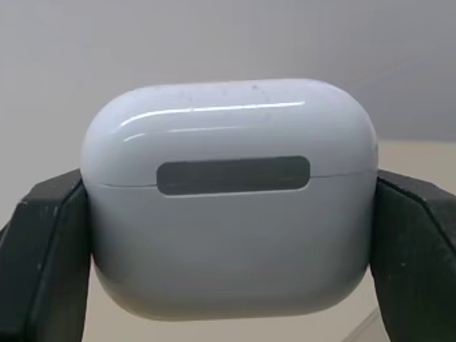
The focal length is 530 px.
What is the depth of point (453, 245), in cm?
6.8
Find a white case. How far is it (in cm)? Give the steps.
Position in the image: (232, 189)
Endpoints: (91, 206), (373, 193)
Size in pixels = sqrt((373 - 91)**2 + (206 - 193)**2) = 282 px
Actual size ~ 4.7 cm
Depth = focal length * actual size / size in pixels = 530 * 4.7 / 282 = 8.8 cm
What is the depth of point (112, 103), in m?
0.089
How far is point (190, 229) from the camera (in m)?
0.086
